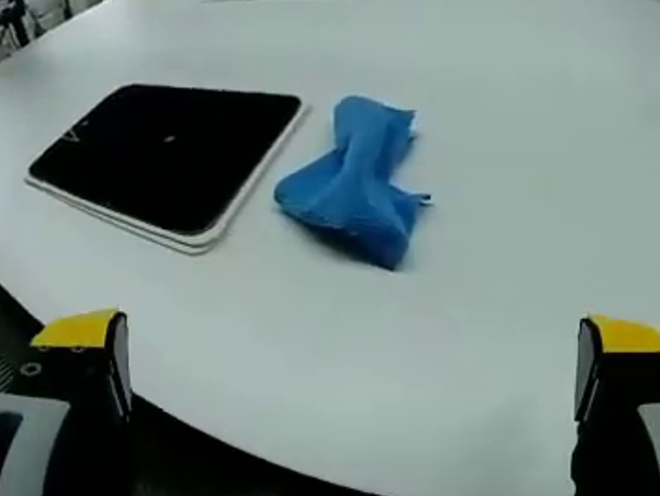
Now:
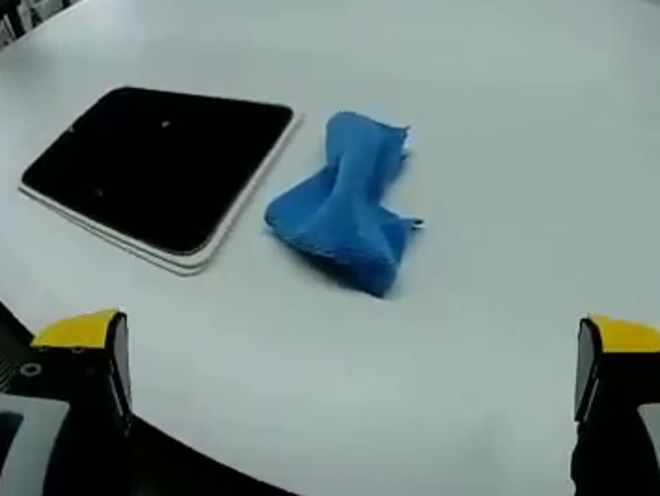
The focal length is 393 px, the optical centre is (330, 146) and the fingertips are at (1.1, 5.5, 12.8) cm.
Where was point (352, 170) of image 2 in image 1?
[360, 151]
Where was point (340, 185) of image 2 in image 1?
[349, 164]
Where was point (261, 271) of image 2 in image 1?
[271, 247]
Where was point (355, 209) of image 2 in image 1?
[364, 185]
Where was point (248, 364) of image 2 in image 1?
[257, 341]
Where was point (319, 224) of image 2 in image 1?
[329, 197]
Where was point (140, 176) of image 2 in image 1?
[148, 164]
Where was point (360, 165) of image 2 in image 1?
[368, 145]
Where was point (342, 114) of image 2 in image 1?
[349, 99]
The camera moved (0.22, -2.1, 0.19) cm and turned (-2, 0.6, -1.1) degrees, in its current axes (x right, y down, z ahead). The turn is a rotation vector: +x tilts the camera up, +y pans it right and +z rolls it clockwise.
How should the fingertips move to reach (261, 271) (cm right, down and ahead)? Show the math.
In image 1: (271, 247)
Lens distortion: small
With the camera's turn undone = (271, 247) rotated by (2, -0.6, 1.1) degrees = (266, 231)
Disparity in y = 231 - 271 = -40 px
Pixels from centre = 231 - 146 = 85 px
Depth = (focal length × move down - pixels from centre × move ahead) / disparity = (393 × (-2.1) - 85 × 0.19) / (-40) = (-825.3 - 16.15) / (-40) = -841.45 / (-40) = 21.0 cm
Right of the camera ≈ -3.9 cm
Down from the camera ≈ 7.0 cm
From the fingertips = (right, down, depth) - fingertips = (-3.9, 7.0, 21.0) - (1.1, 5.5, 12.8) = (-5.0, 1.5, 8.2) cm
Is that point where the fingertips would close? no
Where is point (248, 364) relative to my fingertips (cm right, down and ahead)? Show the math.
In image 1: (257, 341)
Lens distortion: too large to triangulate
Estimated depth ≈ 16.7 cm
Right of the camera ≈ -4.0 cm
Down from the camera ≈ 10.6 cm
From the fingertips = (right, down, depth) - fingertips = (-4.0, 10.6, 16.7) - (1.1, 5.5, 12.8) = (-5.1, 5.1, 3.9) cm
Is that point where the fingertips would close? no
